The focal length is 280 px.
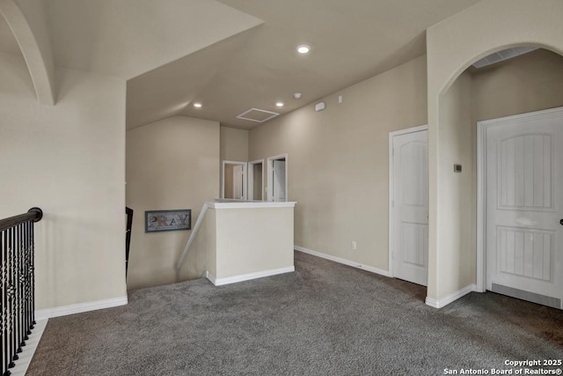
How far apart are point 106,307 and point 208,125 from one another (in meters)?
4.68

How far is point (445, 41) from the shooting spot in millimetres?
2797

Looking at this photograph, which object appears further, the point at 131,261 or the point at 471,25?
the point at 131,261

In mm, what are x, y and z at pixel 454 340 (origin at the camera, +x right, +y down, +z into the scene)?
(1385, 1219, 2270)

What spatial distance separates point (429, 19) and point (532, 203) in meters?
2.23

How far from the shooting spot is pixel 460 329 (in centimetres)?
244

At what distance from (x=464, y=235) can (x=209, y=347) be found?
9.87 ft

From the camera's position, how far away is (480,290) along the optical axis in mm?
3383

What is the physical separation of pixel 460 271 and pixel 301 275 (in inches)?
76.3

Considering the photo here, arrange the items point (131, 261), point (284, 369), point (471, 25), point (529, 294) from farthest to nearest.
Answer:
point (131, 261) > point (529, 294) > point (471, 25) > point (284, 369)

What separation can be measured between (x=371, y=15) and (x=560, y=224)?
9.34 feet

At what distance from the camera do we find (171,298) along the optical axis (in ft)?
10.2

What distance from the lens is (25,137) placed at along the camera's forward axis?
259 cm

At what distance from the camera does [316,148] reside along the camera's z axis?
5.27 m

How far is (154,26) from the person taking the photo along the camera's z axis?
2727mm

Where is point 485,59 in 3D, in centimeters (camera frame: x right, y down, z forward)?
(221, -139, 307)

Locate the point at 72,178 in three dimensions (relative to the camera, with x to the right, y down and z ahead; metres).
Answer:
(-2.03, -0.09, 2.76)

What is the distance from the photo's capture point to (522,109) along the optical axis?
309 centimetres

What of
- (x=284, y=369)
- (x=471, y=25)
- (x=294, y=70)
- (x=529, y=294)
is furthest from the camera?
(x=294, y=70)

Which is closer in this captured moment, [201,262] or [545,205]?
[545,205]

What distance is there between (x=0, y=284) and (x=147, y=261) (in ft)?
14.8

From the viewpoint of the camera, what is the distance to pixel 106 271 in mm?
2916

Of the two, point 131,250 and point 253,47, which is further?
point 131,250
